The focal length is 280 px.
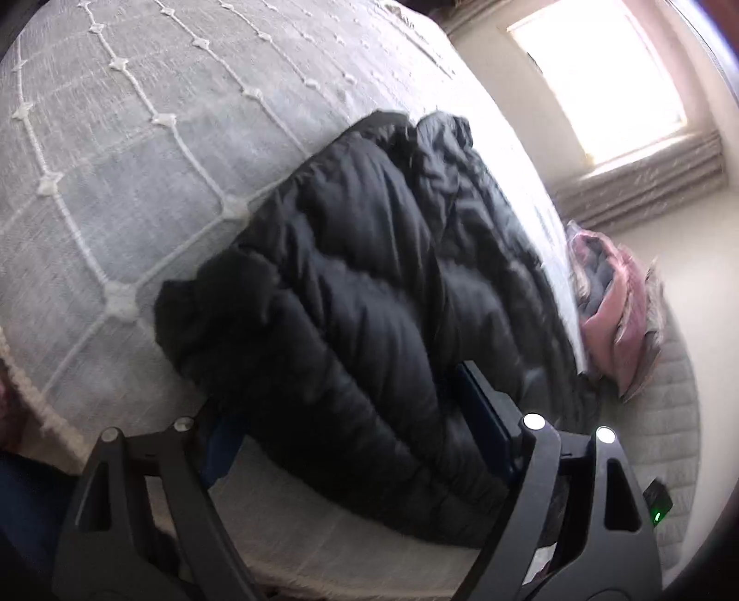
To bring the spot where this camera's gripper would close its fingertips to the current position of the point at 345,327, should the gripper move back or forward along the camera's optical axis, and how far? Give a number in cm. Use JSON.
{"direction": "back", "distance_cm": 3.8}

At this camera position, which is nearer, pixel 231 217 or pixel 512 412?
pixel 512 412

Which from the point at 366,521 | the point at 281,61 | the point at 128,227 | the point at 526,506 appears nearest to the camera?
the point at 526,506

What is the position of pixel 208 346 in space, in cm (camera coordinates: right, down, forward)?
(-4.5, 1.5, 7.6)

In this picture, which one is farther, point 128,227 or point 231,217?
point 231,217

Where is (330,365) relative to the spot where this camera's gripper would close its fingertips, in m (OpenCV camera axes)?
(-0.008, -0.014, -0.045)

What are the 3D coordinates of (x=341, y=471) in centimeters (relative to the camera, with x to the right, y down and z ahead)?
(-0.6, 6.6, 9.3)

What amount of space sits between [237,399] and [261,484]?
2.14 inches

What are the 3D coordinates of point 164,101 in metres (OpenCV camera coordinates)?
(-0.113, -0.114, 0.106)

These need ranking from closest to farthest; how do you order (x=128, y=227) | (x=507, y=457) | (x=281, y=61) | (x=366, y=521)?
1. (x=507, y=457)
2. (x=128, y=227)
3. (x=366, y=521)
4. (x=281, y=61)

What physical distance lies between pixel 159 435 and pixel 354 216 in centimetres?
10.5

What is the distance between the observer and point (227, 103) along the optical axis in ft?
0.45

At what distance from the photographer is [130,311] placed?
0.09 m

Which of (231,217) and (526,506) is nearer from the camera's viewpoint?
(526,506)

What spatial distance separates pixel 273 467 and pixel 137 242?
114 millimetres

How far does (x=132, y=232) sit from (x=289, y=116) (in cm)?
13.4

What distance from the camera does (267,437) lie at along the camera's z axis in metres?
0.09

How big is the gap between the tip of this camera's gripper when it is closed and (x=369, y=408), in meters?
0.04

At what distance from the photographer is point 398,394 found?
0.324 feet

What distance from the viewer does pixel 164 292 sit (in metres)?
0.08

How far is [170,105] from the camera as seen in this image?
10.8 cm

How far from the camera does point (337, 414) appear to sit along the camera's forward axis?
0.276 ft

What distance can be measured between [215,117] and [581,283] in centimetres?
129.9

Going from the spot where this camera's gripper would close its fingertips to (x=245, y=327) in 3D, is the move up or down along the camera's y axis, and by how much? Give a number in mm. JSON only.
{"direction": "up", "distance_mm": 26}

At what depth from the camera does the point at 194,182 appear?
0.377 ft

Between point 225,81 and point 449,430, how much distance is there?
0.798 feet

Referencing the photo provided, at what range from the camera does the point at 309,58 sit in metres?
0.21
